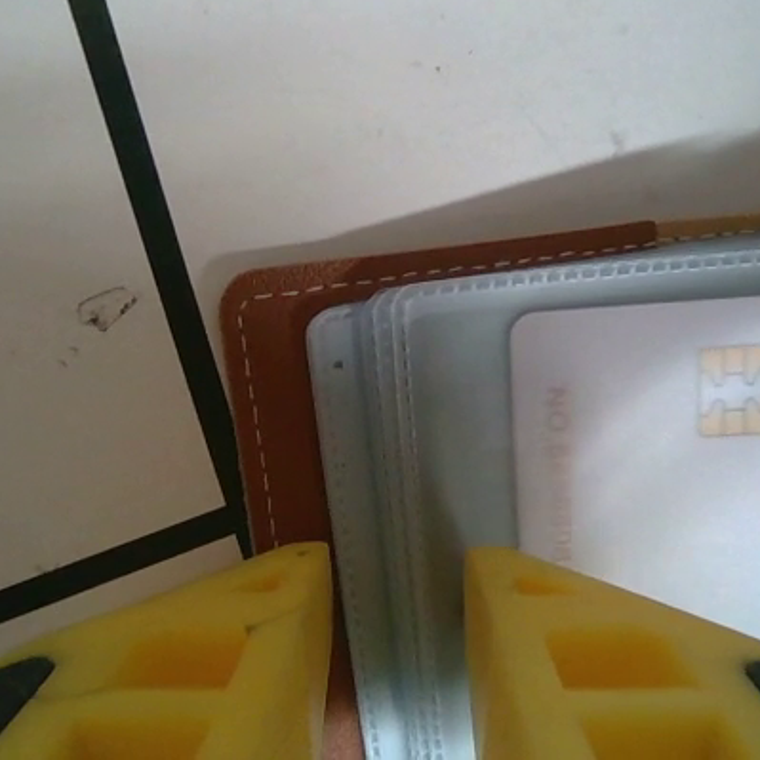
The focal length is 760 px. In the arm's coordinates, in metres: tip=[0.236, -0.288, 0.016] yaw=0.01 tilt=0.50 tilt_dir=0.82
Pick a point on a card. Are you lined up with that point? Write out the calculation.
Card: at (732, 477)
Spot straight below the gripper: (396, 581)
Error right in the image ~ 0.038 m
Error up in the image ~ 0.014 m
Image right, in the arm's axes = (cos(yaw), sin(yaw)) = (cos(0.01), sin(0.01)) = (1.000, 0.010)
Image up, in the arm's axes = (-sin(yaw), cos(yaw)) = (-0.010, 1.000)
Move = error right * image right + error up * image up = 0.038 * (1.000, 0.010) + 0.014 * (-0.010, 1.000) = (0.038, 0.014) m
New position = tip + move = (0.236, -0.288) + (0.038, 0.014) = (0.274, -0.274) m
Distance to move = sqrt(0.038**2 + 0.014**2) = 0.040 m
Lined up (within 0.02 m)? 0.040 >= 0.02, so no
